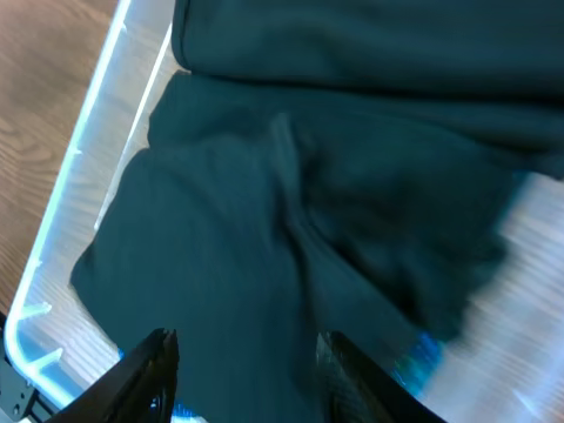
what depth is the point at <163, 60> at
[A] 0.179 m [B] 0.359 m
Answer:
B
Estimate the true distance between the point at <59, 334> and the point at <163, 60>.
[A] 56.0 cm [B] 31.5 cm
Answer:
B
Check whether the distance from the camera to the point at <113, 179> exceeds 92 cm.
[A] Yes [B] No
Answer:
B
